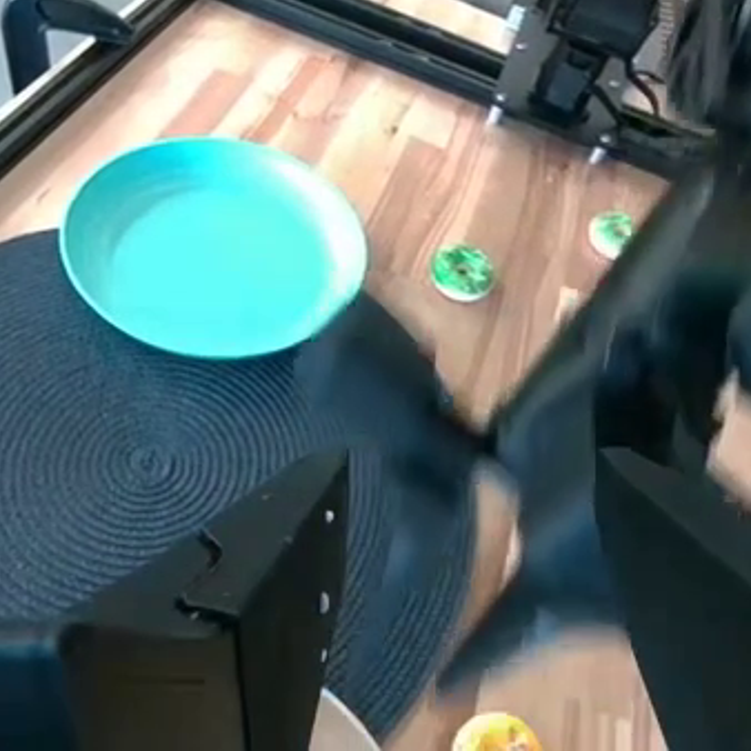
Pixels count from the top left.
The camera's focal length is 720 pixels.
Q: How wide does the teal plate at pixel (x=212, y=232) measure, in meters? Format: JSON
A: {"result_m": 0.202}
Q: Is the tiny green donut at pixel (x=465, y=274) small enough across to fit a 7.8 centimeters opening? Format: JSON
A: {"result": true}
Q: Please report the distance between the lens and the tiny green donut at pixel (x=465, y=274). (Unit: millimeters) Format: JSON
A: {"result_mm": 571}
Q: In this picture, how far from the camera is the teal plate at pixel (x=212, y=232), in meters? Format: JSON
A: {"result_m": 0.529}
